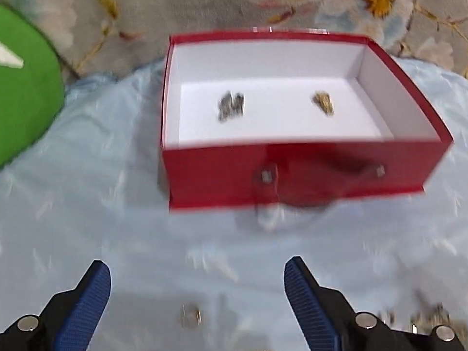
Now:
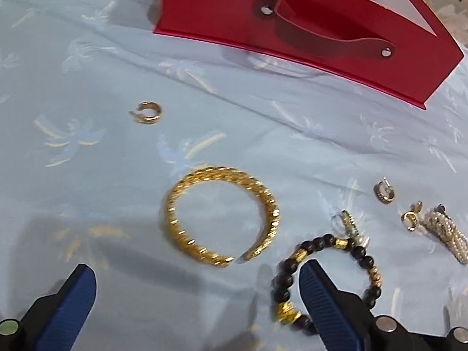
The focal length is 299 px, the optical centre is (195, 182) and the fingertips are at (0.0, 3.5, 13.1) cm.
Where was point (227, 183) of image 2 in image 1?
out of view
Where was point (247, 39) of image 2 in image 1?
[254, 195]
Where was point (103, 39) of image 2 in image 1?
[129, 233]
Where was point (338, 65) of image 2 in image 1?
[339, 193]
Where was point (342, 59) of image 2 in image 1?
[342, 190]
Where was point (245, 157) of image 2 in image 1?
[271, 336]
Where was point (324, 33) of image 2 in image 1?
[322, 176]
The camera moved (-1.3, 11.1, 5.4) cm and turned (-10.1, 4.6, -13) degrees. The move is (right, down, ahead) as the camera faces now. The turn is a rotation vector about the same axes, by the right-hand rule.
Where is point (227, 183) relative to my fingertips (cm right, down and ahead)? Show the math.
Match in image 1: out of view, so can't triangulate
Depth ≈ 17.3 cm
Right of the camera = (x − centre x) × depth / focal length = (227 − 195) × 17.3 / 299 = 1.9 cm
Down from the camera = (y − centre y) × depth / focal length = (183 − 182) × 17.3 / 299 = 0.1 cm
Offset = (right, down, depth) − fingertips = (1.9, 0.1, 17.3) − (0.0, 3.5, 13.1) = (1.9, -3.4, 4.2) cm
Between the fingers? no
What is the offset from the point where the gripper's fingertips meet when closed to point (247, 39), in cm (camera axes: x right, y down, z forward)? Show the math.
Match in image 1: (254, 195)
Lens distortion: too large to triangulate
Depth ≈ 26.0 cm
Right of the camera ≈ 5.0 cm
Down from the camera ≈ -13.7 cm
Offset = (right, down, depth) − fingertips = (5.0, -13.7, 26.0) − (0.0, 3.5, 13.1) = (5.0, -17.2, 12.9) cm
Between the fingers? no
